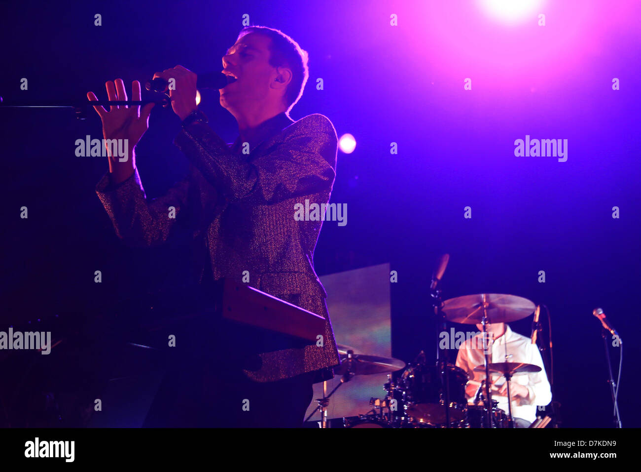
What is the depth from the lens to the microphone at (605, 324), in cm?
364.5
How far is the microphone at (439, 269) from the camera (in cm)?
342.0
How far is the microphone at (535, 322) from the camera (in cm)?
406.2
